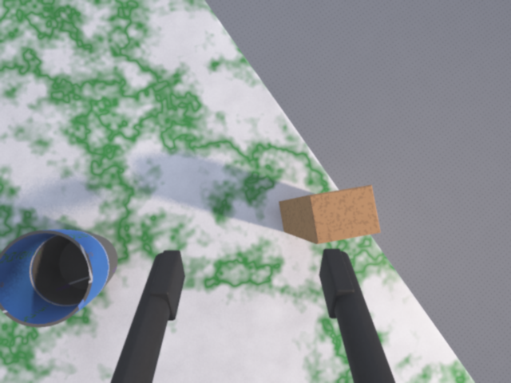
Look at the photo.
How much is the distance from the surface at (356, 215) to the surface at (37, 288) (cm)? 19.8 cm
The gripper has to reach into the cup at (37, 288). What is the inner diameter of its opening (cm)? 4.9 cm
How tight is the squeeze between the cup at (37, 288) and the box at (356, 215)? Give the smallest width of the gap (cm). 11.9 cm
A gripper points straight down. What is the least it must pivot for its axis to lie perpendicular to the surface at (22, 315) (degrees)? 88°
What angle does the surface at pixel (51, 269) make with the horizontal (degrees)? 80°
